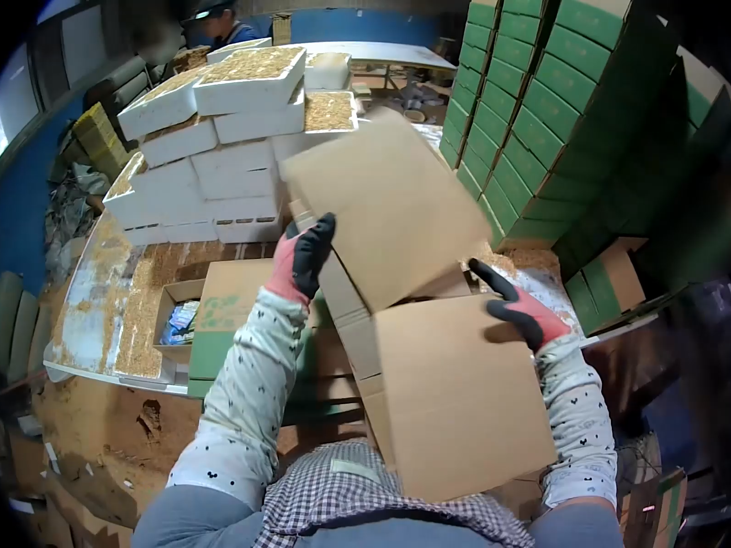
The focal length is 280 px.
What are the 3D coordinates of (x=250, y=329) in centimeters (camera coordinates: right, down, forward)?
(-13.5, 6.4, 30.8)

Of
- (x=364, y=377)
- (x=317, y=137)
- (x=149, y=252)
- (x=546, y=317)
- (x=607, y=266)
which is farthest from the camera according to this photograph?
(x=149, y=252)

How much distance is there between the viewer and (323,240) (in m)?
0.356

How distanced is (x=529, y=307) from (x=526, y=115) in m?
0.585

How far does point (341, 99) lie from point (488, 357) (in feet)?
2.182

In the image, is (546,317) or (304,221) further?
(304,221)

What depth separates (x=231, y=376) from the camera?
28.8 cm

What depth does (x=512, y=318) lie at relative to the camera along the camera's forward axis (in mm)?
300

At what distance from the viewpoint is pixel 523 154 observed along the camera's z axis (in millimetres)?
634

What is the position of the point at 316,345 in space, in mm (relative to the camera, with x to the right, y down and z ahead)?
(-88, 127, 489)

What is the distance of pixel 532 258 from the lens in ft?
2.760

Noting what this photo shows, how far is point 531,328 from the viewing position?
302 mm

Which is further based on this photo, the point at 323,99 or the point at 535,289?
the point at 535,289

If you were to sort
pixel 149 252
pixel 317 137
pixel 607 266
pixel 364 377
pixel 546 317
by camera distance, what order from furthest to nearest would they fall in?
pixel 149 252 > pixel 607 266 > pixel 317 137 > pixel 364 377 > pixel 546 317

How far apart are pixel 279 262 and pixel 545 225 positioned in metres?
0.772

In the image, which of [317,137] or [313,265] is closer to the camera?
[313,265]

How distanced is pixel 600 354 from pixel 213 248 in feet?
8.011

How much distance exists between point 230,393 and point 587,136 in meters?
0.823

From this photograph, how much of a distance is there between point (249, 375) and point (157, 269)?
61.8 cm

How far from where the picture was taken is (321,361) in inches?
18.52

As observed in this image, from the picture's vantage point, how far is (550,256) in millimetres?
840

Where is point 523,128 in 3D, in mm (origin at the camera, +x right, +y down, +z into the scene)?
(420, -401, 601)

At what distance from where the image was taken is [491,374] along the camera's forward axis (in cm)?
28.5
